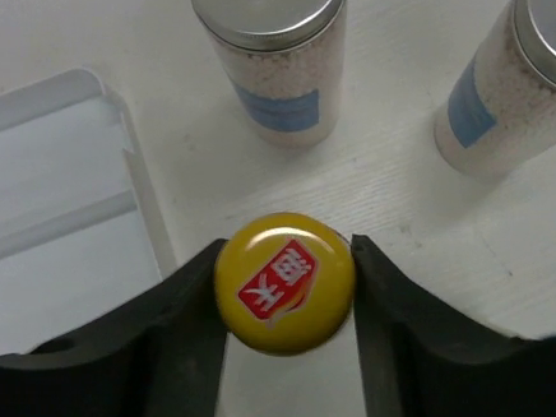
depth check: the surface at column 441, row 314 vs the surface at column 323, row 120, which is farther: Between the surface at column 441, row 314 and the surface at column 323, row 120, the greater distance from the camera belongs to the surface at column 323, row 120.
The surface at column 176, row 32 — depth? The depth at the surface at column 176, row 32 is 335 mm.
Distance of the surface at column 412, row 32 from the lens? The photo places the surface at column 412, row 32 at a depth of 321 mm.
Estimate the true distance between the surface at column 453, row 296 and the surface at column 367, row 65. distance from the surface at column 453, row 296 to the surface at column 367, row 65 is roughly 154 mm
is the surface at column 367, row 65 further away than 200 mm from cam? yes
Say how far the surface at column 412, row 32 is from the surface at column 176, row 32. A string stretched from the surface at column 412, row 32 to the surface at column 176, row 32 would measure 157 mm.
